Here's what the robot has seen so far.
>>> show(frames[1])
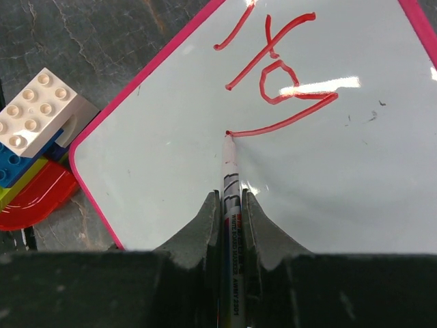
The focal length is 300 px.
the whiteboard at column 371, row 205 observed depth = 16 cm
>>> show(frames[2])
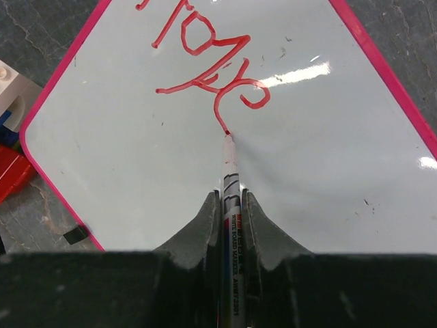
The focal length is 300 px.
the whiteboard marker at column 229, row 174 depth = 15 cm
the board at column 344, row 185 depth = 17 cm
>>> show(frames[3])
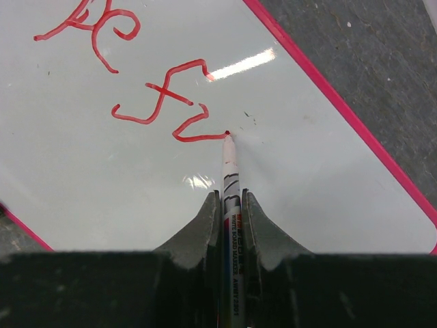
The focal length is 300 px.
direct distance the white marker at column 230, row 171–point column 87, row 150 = 13 cm
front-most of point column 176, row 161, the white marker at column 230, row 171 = the white marker at column 230, row 171
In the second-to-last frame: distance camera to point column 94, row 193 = 26 cm
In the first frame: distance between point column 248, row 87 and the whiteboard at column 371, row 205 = 10 cm
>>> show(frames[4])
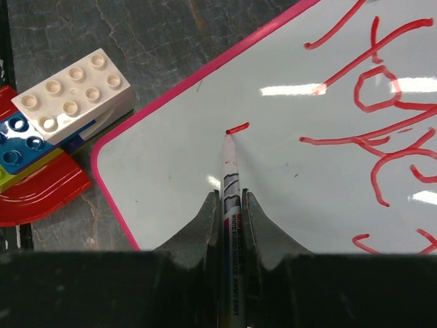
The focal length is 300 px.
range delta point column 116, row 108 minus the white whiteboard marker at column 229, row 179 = 8 cm
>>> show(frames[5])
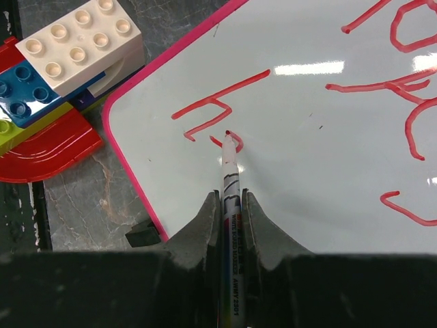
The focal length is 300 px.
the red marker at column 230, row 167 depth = 16 cm
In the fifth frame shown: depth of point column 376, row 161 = 16 cm
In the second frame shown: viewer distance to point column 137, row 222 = 25 cm
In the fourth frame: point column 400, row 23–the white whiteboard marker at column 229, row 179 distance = 12 cm
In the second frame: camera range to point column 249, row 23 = 16 cm
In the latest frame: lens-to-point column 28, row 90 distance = 19 cm
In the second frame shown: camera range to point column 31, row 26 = 32 cm
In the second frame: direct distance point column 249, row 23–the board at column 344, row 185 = 11 cm
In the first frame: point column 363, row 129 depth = 15 cm
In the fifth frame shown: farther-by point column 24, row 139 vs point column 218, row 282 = 10 cm
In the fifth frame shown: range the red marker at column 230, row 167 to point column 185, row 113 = 6 cm
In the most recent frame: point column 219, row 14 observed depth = 17 cm
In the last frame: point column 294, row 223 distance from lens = 19 cm
